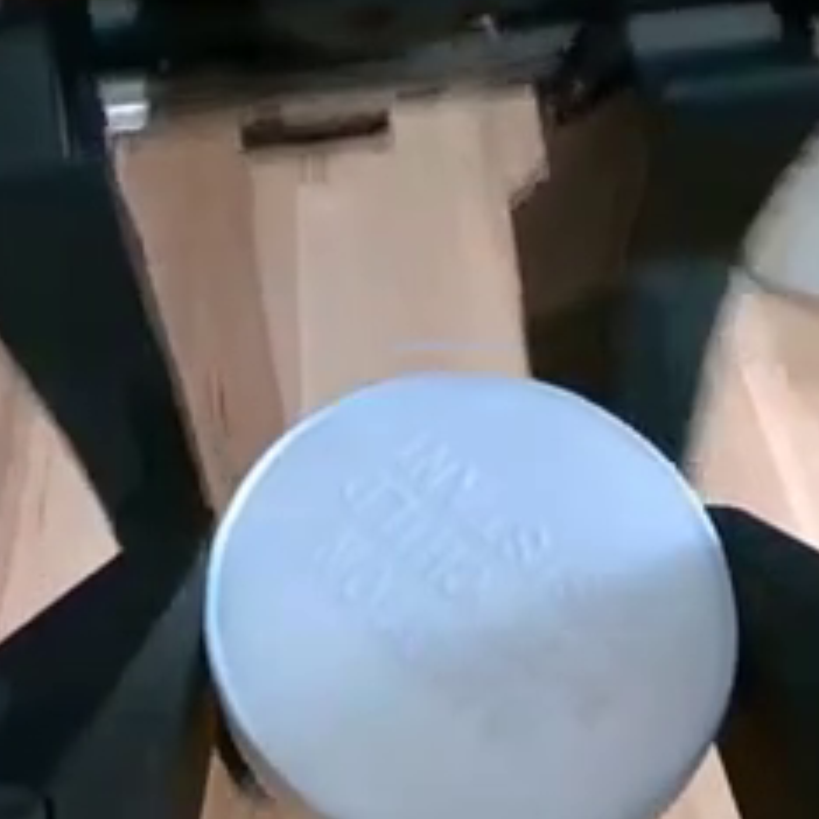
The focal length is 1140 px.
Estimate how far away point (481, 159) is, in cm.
39.9
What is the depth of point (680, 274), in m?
0.156
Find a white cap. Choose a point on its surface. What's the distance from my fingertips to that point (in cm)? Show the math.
Where the fingertips would meet: pixel (475, 560), depth: about 10.9 cm
White cap: pixel (467, 572), depth: about 9.4 cm
Forward = object depth - fingertip depth = 9.4 - 10.9 = -1.5 cm
Right of the fingertips: about -0.2 cm
Down from the fingertips: about -0.2 cm
Distance = sqrt(forward^2 + right^2 + down^2) = sqrt((-1.5)^2 + (-0.2)^2 + (-0.2)^2) = 1.5 cm
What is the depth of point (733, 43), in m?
0.143
